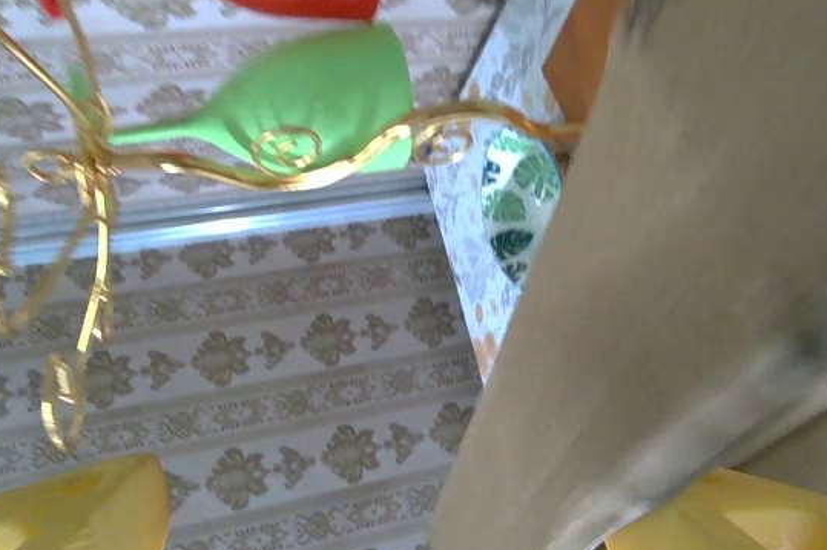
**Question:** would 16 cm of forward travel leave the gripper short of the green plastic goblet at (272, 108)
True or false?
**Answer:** True.

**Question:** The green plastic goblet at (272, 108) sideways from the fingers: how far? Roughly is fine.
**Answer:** Left 5 cm.

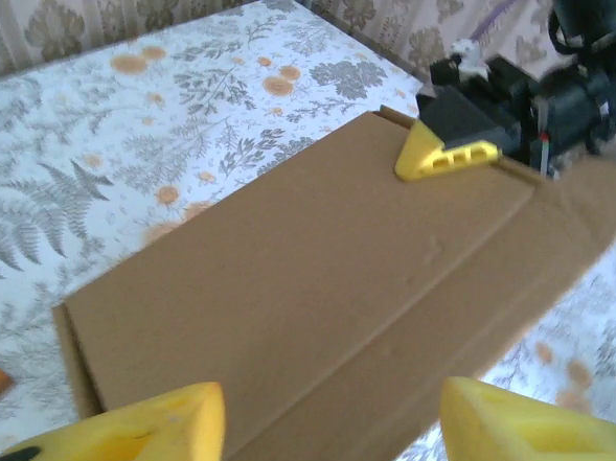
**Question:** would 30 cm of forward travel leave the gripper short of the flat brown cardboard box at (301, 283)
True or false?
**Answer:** False.

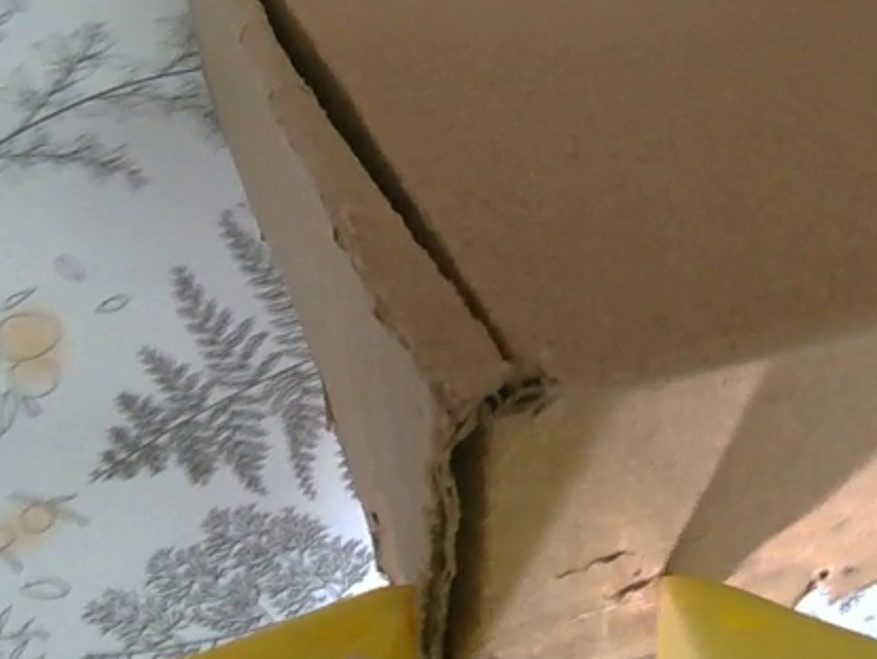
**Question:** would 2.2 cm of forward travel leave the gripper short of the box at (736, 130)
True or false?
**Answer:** True.

